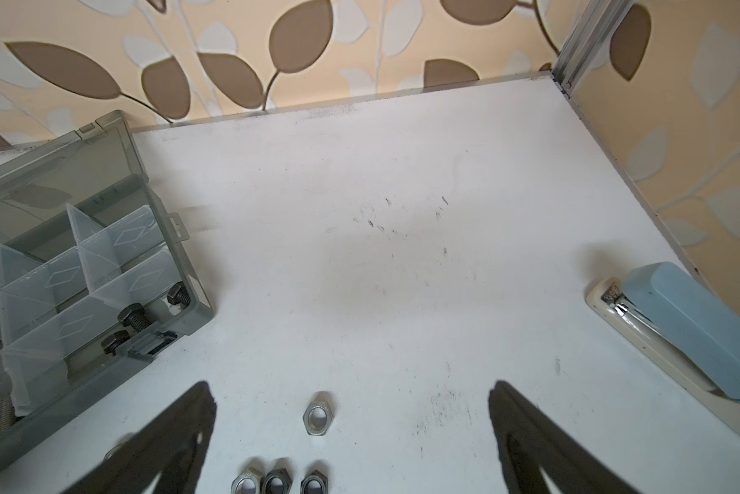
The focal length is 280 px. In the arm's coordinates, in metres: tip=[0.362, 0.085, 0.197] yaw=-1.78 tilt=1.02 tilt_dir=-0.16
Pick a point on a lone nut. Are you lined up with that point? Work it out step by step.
Lone nut: pixel (318, 421)
Where the gripper would land if lowered straight down: (365, 414)
Gap right in the image: about -0.043 m
Gap up in the image: about -0.006 m
Image right, in the arm's axes = (cos(yaw), sin(yaw)) = (cos(-1.78), sin(-1.78)) = (-0.208, -0.978)
Image up, in the arm's axes = (-sin(yaw), cos(yaw)) = (0.978, -0.208)
Move = gap right * image right + gap up * image up = -0.043 * (-0.208, -0.978) + (-0.006) * (0.978, -0.208) = (0.003, 0.043) m
Target = tip + move = (0.362, 0.085) + (0.003, 0.043) = (0.365, 0.128) m
Length of the move = sqrt(0.003^2 + 0.043^2) = 0.043 m
Lined up (within 0.02 m)? 0.043 >= 0.02, so no
